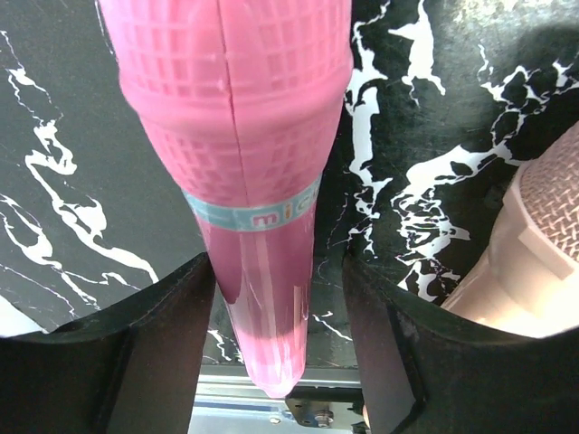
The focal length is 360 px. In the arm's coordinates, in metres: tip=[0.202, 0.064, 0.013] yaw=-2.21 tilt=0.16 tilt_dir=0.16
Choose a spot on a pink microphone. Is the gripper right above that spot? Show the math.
Pink microphone: pixel (258, 181)
Going straight down, the gripper lands at: (278, 263)
Gap right in the image ≈ 0.000 m
Gap up in the image ≈ 0.069 m
Image right, in the arm's axes = (cos(yaw), sin(yaw)) = (cos(-2.21), sin(-2.21)) = (-0.597, -0.803)
Image up, in the arm's axes = (-sin(yaw), cos(yaw)) = (0.803, -0.597)
Move = gap right × image right + gap up × image up = 0.000 × (-0.597, -0.803) + 0.069 × (0.803, -0.597) = (0.055, -0.041) m
Goal = tip + move = (0.202, 0.064) + (0.055, -0.041) = (0.257, 0.023) m
Length of the move = √(0.055² + (-0.041)²) = 0.069 m
Lined up (within 0.02 m)? 0.069 ≥ 0.02, so no
